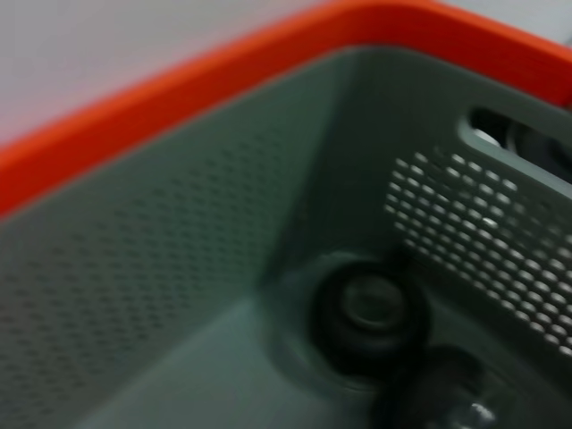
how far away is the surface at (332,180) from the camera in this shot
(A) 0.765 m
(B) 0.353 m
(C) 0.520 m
B

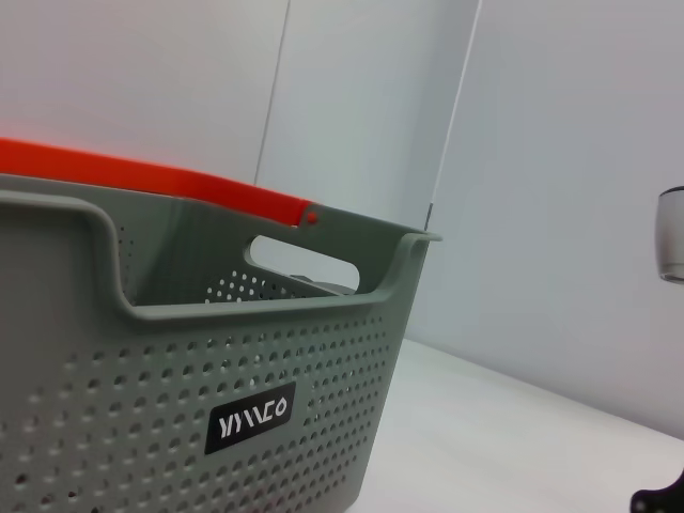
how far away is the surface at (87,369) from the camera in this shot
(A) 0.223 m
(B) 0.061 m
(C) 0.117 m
A

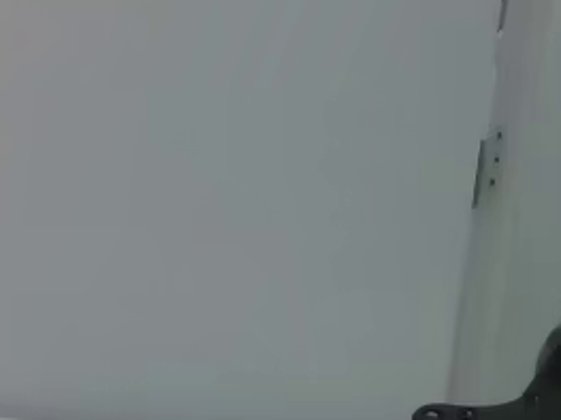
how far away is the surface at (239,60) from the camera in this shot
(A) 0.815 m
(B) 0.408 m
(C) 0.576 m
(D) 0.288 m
A

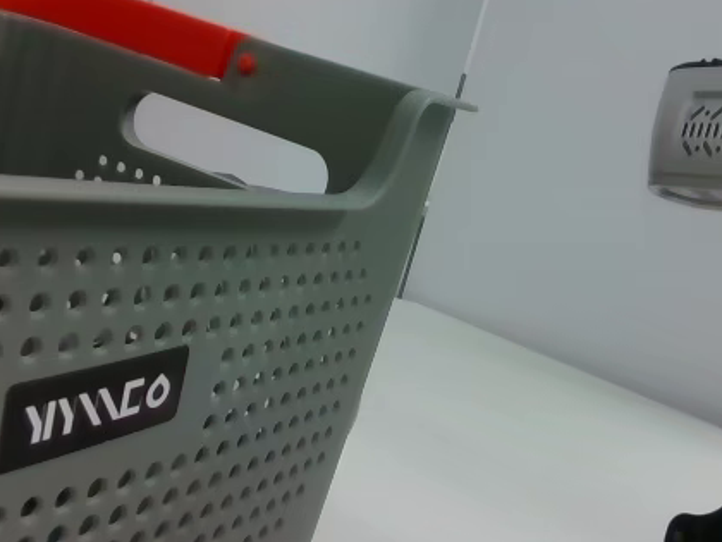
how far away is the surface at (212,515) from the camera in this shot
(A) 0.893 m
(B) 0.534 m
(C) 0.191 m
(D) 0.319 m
D

